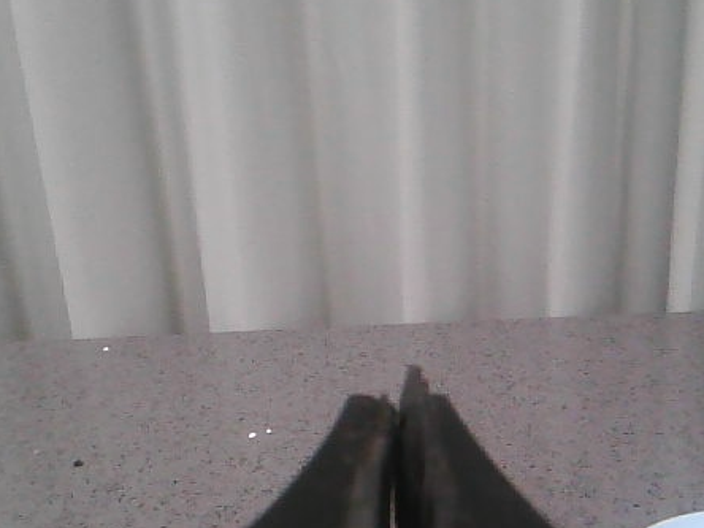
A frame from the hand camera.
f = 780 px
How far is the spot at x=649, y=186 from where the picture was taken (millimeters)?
666 mm
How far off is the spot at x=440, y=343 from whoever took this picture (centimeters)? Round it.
67 cm
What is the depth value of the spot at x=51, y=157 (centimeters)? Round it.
68 cm
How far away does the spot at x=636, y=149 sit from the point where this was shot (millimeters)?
660 mm
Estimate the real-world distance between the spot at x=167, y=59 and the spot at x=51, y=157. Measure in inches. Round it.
5 in
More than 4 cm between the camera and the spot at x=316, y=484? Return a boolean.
true
